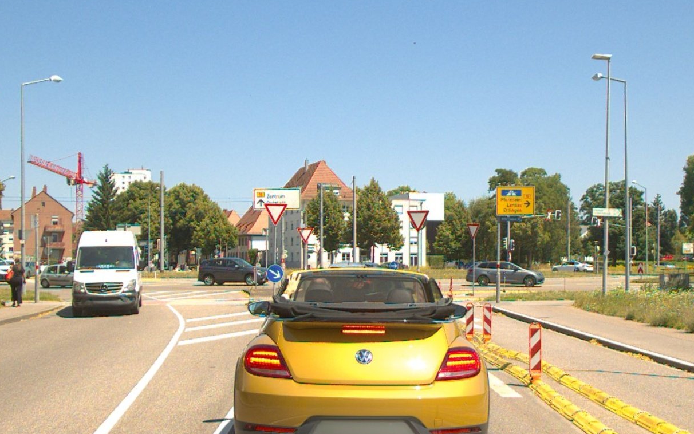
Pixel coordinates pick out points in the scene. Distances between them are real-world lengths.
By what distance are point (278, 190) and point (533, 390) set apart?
2565 centimetres

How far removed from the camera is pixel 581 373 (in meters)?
12.9

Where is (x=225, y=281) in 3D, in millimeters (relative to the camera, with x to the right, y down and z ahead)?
(-7224, 3713, 55187)

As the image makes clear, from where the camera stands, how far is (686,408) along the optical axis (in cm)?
975

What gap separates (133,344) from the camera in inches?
702

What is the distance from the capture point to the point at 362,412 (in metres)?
5.69

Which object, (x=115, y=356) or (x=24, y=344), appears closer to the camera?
(x=115, y=356)

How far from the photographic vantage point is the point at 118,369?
1343cm

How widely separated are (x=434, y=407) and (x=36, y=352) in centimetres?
1236

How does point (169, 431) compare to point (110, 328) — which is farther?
point (110, 328)

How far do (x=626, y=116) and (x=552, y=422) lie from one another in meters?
36.8

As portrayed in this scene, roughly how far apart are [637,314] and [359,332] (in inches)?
725

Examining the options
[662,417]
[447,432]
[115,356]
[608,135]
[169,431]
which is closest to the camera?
[447,432]

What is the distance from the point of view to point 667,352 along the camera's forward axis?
1519 centimetres

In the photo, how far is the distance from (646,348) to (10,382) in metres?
10.4

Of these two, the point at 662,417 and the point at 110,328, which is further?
the point at 110,328

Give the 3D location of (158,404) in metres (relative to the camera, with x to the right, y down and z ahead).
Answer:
(-2.03, 1.93, 9.96)

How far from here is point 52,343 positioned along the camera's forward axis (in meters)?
18.5

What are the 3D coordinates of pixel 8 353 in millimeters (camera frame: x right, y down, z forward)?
(-6001, 2317, 16502)

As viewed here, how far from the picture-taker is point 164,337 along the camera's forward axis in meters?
19.3

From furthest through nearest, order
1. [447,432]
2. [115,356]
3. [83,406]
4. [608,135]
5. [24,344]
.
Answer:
[608,135] → [24,344] → [115,356] → [83,406] → [447,432]

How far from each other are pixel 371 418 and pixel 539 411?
420 centimetres

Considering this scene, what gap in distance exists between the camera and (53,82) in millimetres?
46385
